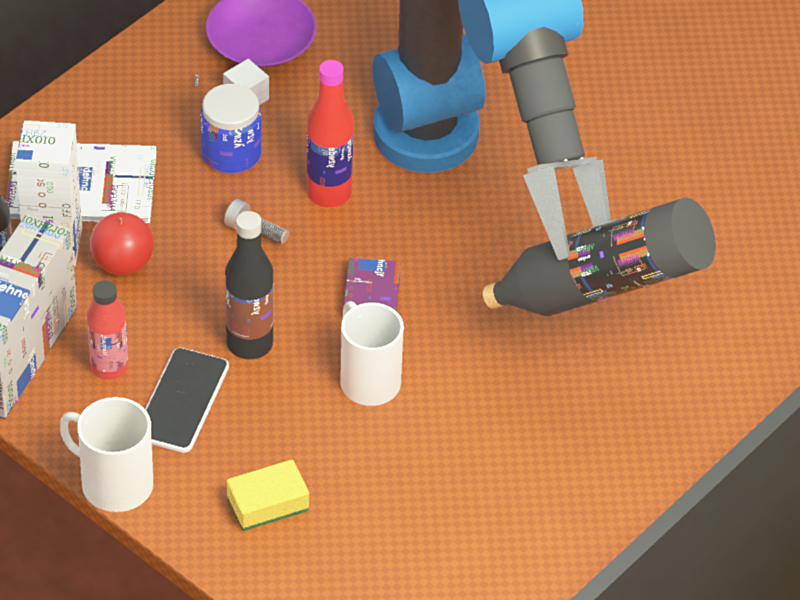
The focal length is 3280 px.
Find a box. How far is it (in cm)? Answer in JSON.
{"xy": [50, 175], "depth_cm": 414.5}
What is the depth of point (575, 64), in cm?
454.4
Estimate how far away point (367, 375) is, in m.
4.092
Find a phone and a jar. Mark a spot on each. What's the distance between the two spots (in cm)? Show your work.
Phone: at (184, 398), depth ≈ 412.5 cm
Jar: at (231, 128), depth ≈ 432.3 cm
Offset in the image plane ≈ 35.3 cm
Depth offset = 432.3 - 412.5 = 19.8 cm
Distance = √(offset in the image plane² + depth offset²) = √(35.3² + 19.8²) = 40.5 cm
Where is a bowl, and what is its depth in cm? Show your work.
Location: (261, 30)
Edges: (207, 33), (315, 33)
Span in the image = 315 - 207 = 108 px
Real span ≈ 14.9 cm
Distance from the camera = focal length · real span / span in the image = 3280 · 14.9 / 108 = 452.5 cm
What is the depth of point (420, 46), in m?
4.264
